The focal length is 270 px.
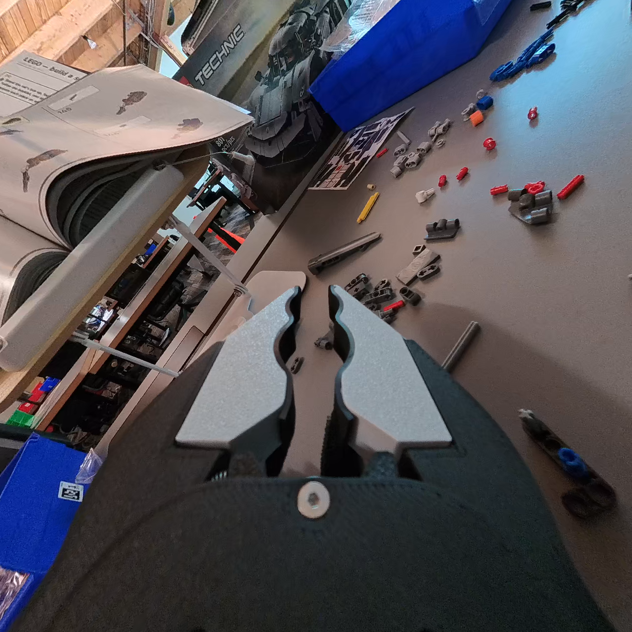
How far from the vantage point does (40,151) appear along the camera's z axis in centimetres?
20.9

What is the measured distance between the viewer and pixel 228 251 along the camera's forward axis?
4036 mm

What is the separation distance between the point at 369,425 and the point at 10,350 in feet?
0.877

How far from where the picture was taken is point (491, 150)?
0.738 feet

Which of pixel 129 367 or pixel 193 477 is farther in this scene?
pixel 129 367

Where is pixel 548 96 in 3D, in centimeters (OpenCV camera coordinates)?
(18.8, -17.7, 21.4)

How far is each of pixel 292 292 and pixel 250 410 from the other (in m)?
0.065

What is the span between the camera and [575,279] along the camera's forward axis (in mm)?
133

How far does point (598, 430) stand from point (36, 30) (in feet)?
22.065

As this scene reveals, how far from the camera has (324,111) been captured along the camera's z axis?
0.553m

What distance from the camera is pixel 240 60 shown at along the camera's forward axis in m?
0.460

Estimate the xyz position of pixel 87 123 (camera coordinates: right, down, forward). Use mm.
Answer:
(-233, -196, 270)

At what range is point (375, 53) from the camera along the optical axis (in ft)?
1.267

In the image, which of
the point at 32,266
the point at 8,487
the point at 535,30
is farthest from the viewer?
the point at 8,487

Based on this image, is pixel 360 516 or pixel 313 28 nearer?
pixel 360 516

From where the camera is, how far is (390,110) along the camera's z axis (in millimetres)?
448

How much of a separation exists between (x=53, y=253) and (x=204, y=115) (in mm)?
206
